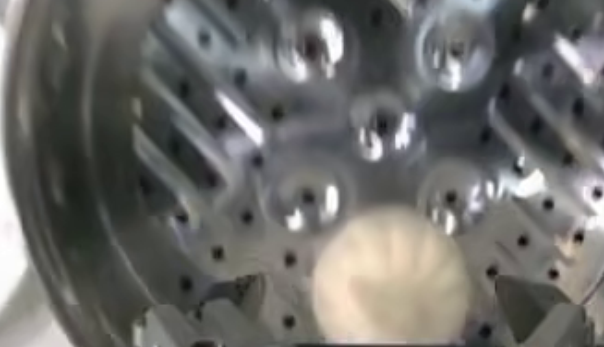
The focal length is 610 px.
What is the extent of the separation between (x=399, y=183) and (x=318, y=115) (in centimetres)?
5.4

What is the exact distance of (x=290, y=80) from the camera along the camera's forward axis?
0.980 feet

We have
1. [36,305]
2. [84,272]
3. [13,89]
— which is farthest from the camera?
[36,305]

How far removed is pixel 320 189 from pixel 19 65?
0.144 meters

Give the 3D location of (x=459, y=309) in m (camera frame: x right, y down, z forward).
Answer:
(0.075, 0.064, 0.284)

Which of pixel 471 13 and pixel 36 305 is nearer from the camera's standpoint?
pixel 471 13

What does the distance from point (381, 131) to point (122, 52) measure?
0.128m

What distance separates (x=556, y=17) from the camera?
0.297 meters

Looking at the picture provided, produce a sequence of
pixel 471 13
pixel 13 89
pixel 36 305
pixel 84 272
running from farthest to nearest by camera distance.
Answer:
pixel 36 305, pixel 471 13, pixel 84 272, pixel 13 89

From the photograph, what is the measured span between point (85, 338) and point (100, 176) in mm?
74

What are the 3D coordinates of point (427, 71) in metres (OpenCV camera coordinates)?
(0.064, -0.052, 0.299)

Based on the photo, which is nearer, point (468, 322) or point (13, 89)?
point (13, 89)

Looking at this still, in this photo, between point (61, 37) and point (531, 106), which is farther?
point (531, 106)

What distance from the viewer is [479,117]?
0.302 metres

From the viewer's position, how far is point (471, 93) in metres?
0.301

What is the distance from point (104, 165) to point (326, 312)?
12.3cm

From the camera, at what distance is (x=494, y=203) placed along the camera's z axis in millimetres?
306

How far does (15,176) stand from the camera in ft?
0.761

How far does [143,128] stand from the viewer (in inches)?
11.76

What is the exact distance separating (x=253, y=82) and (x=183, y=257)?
93mm

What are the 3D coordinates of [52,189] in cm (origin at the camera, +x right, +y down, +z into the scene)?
(-9.8, 0.6, 24.9)

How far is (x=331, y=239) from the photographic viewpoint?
1.006 ft

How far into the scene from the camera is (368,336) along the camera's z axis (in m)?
0.276
